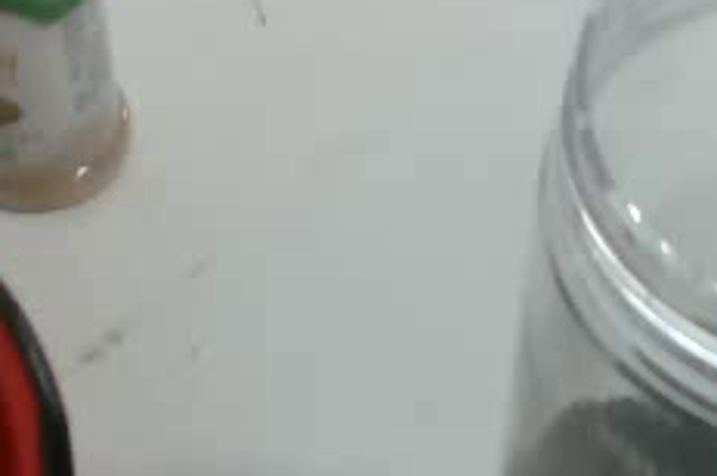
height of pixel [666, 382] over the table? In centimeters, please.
16.2
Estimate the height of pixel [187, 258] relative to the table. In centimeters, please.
0.0
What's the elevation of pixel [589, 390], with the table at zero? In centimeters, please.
14.9
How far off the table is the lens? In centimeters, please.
32.4
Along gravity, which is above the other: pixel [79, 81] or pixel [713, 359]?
pixel [713, 359]
